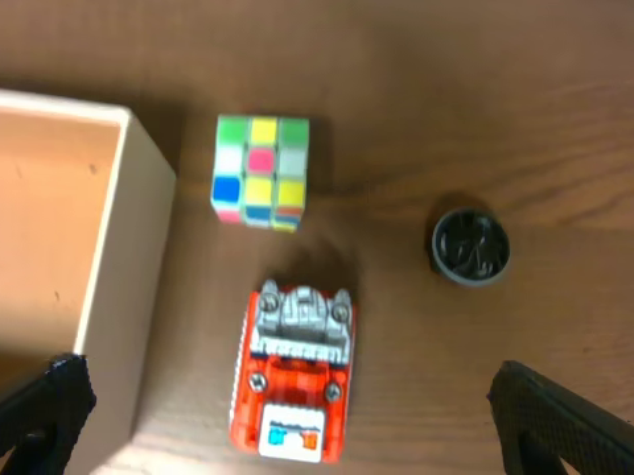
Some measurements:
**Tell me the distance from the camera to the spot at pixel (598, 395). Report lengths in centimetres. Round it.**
roughly 30 centimeters

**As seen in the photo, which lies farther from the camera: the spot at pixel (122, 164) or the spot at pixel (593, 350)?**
the spot at pixel (593, 350)

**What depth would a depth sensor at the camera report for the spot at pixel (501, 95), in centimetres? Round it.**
roughly 34 centimeters

